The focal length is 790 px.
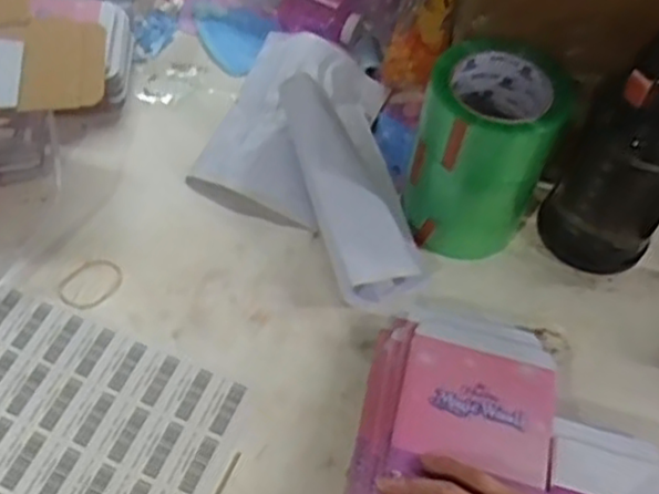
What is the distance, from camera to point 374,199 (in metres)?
0.69

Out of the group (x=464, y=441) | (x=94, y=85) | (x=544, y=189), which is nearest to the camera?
(x=464, y=441)

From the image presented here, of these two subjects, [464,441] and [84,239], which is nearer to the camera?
[464,441]

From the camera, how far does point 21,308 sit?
25.59 inches

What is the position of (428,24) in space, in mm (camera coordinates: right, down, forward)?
(97, -219, 788)

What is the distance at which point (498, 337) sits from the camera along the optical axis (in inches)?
24.56

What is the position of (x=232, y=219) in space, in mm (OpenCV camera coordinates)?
(-90, -25, 722)

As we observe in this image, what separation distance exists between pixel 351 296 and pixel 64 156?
31.6 centimetres

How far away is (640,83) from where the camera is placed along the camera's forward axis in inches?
22.27

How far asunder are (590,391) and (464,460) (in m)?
0.16

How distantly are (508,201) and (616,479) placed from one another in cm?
23.9

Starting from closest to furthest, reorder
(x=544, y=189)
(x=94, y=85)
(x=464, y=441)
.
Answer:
1. (x=464, y=441)
2. (x=94, y=85)
3. (x=544, y=189)

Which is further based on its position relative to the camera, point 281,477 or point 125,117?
point 125,117

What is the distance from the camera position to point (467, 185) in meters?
0.66

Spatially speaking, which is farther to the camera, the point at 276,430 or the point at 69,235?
the point at 69,235

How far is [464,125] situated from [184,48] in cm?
39.1

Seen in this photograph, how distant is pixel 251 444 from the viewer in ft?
1.96

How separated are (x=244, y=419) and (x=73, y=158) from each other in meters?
0.32

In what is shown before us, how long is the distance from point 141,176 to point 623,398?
46.8cm

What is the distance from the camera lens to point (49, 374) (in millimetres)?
614

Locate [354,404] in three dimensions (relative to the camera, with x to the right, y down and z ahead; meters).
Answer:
(0.020, 0.124, 0.622)

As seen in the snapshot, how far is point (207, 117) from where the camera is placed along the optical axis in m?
0.80

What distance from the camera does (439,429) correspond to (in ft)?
1.84
